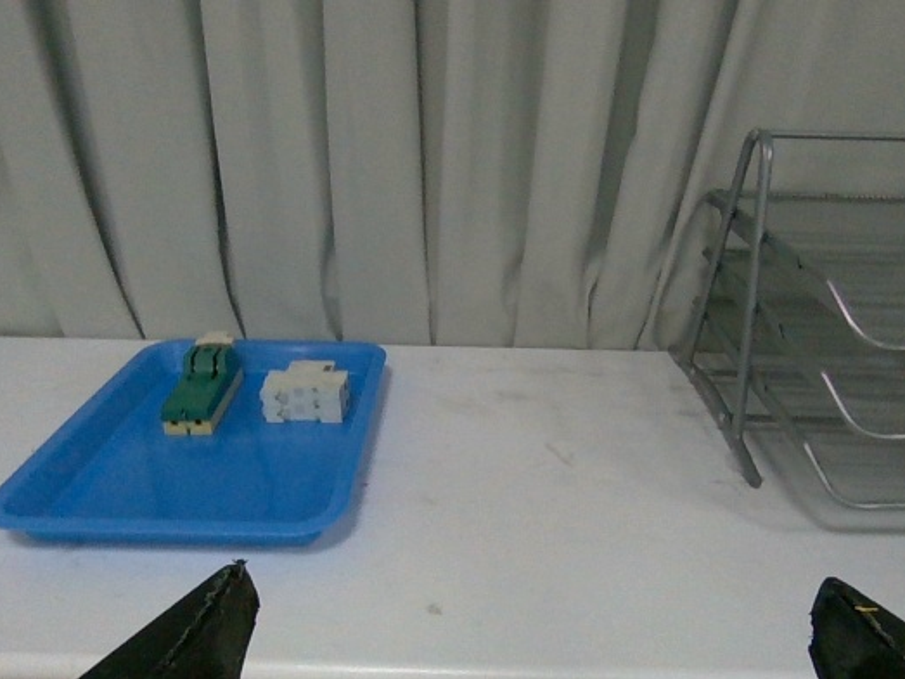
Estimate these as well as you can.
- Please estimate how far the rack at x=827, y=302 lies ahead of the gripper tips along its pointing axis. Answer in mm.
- I'd say 366 millimetres.
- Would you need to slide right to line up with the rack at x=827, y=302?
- Yes
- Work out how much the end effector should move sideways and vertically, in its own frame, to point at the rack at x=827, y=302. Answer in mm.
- Move 241 millimetres right and 90 millimetres down.
